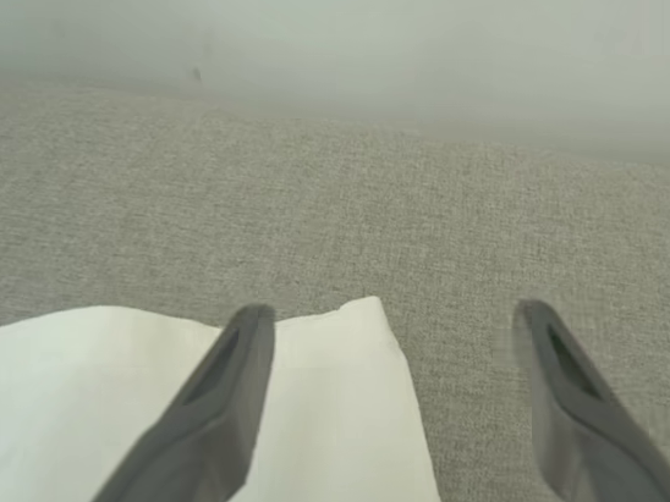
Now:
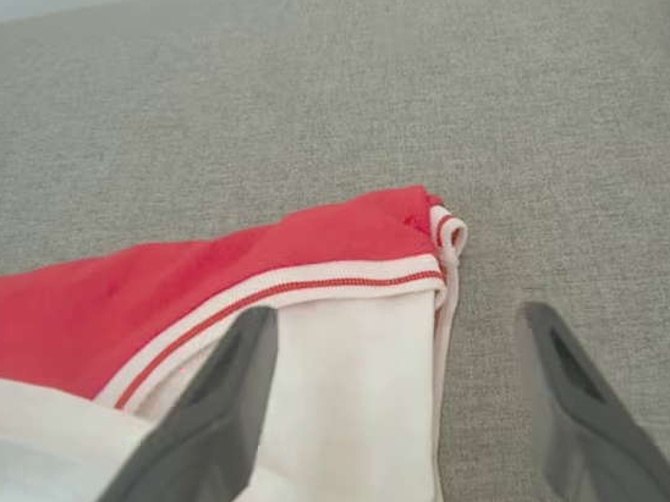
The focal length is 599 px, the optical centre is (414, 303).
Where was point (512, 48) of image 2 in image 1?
out of view
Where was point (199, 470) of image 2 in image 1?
on the gripper
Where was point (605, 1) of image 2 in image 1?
out of view
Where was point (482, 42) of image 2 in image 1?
out of view
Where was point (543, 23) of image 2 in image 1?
out of view
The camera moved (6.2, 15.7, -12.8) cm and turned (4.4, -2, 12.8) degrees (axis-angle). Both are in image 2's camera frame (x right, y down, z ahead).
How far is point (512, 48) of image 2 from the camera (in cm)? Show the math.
In image 1: out of view, so can't triangulate
Depth ~ 26.4 cm
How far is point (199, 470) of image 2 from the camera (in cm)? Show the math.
In image 1: it moves with the camera, so can't triangulate
Depth ~ 7.6 cm
